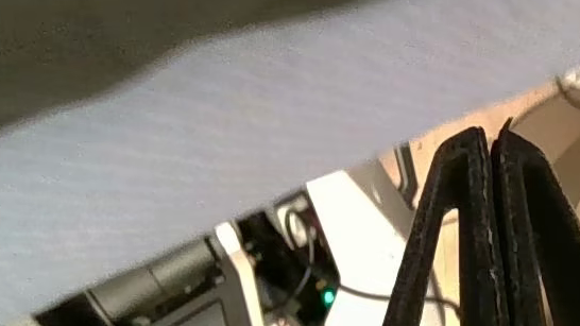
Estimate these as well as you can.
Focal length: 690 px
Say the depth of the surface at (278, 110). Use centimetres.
23.4 centimetres.

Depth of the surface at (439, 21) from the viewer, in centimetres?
Maybe 24.1 centimetres.

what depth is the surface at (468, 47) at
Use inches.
10.2 inches from the camera.

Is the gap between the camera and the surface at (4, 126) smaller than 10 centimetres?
No

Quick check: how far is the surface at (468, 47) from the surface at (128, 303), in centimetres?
Roughly 54.1 centimetres in a straight line.

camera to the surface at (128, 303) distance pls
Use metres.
Approximately 0.718 metres.

